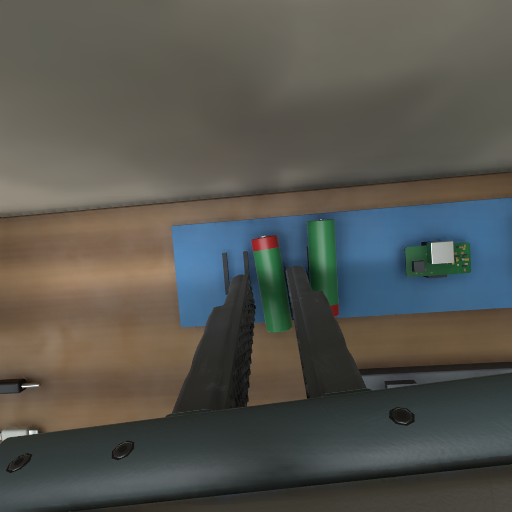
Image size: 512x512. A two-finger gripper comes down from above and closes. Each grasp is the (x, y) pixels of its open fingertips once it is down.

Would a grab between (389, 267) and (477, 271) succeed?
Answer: Yes

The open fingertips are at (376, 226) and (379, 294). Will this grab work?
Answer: No

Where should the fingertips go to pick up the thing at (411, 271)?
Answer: [[433, 224], [433, 293]]

